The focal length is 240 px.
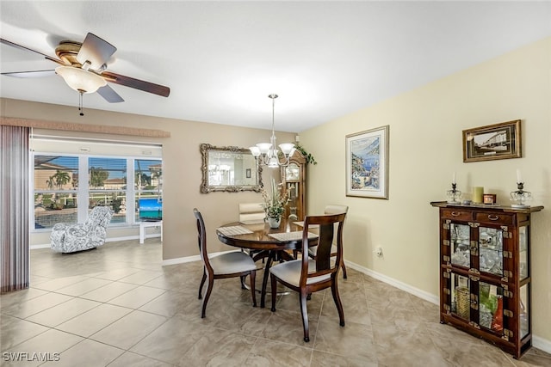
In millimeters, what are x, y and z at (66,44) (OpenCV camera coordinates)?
(-1572, -1050, 1816)

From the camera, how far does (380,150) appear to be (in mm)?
3260

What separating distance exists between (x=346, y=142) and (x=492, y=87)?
6.12ft

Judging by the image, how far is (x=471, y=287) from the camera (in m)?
2.04

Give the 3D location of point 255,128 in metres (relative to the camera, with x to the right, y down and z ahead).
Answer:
(-0.39, -1.07, 4.68)

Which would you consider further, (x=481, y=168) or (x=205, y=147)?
(x=205, y=147)

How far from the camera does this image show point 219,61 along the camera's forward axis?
2.19 m

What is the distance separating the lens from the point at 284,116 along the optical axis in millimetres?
3922

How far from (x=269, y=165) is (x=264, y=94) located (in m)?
0.88

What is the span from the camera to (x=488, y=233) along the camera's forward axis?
6.37ft

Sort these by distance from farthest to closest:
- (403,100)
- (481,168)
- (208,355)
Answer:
(403,100), (481,168), (208,355)

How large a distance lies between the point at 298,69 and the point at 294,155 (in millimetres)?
2271

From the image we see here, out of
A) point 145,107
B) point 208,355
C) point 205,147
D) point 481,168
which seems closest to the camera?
point 208,355

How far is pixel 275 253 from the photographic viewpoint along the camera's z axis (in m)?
3.16

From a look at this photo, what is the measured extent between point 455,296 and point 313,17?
102 inches

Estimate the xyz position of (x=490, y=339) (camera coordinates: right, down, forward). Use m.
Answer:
(1.70, 1.24, 1.91)

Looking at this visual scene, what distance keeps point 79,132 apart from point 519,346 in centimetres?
524

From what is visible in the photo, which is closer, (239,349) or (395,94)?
(239,349)

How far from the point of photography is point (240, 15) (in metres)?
1.60

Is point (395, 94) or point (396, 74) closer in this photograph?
point (396, 74)

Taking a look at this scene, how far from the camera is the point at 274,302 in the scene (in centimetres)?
244

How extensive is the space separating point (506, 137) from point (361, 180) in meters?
1.70

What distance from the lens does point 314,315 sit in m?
2.38
